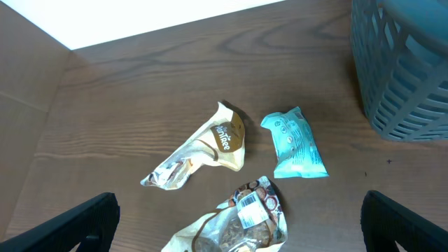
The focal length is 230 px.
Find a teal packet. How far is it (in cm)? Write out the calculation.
Pixel: (294, 143)
Edge pixels: (284, 112), (302, 177)
Size in the image = √((302 - 284)² + (177 - 112)²) = 67 px
True size ≈ 10.6 cm
Depth = focal length × true size / size in the image = 230 × 10.6 / 67 = 36.4 cm
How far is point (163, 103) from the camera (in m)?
0.516
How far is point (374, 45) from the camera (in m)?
0.242
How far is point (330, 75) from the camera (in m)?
0.412
